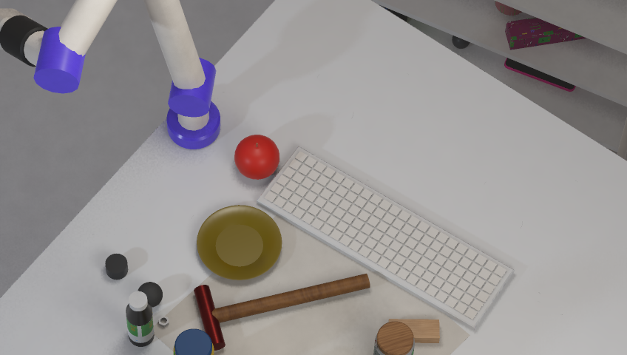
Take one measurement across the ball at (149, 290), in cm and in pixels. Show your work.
True size ≈ 4.0 cm
Edges: (144, 283), (160, 302)
Size in pixels = √((160 - 144)² + (302 - 283)²) = 25 px
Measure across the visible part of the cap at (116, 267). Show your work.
True size ≈ 4.2 cm
Edges: (116, 254), (116, 279)
Size in pixels = 279 - 254 = 25 px
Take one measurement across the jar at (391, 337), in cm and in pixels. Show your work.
True size ≈ 6.1 cm
Edges: (375, 337), (413, 337)
Size in pixels = 413 - 375 = 38 px
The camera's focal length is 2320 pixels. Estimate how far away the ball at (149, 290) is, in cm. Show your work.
Depth = focal length · true size / size in pixels = 2320 · 4.0 / 25 = 371.2 cm
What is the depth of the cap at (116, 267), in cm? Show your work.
Depth = focal length · true size / size in pixels = 2320 · 4.2 / 25 = 389.8 cm
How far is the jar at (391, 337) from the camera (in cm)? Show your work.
Depth = focal length · true size / size in pixels = 2320 · 6.1 / 38 = 372.4 cm
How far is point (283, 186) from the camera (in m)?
3.967
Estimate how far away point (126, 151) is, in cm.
509.0
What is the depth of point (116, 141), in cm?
510.3
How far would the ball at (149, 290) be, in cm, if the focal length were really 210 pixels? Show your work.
Depth = focal length · true size / size in pixels = 210 · 4.0 / 25 = 33.6 cm
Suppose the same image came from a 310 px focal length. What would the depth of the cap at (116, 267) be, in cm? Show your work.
Depth = focal length · true size / size in pixels = 310 · 4.2 / 25 = 52.1 cm
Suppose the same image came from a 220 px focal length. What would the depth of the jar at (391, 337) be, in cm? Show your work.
Depth = focal length · true size / size in pixels = 220 · 6.1 / 38 = 35.3 cm
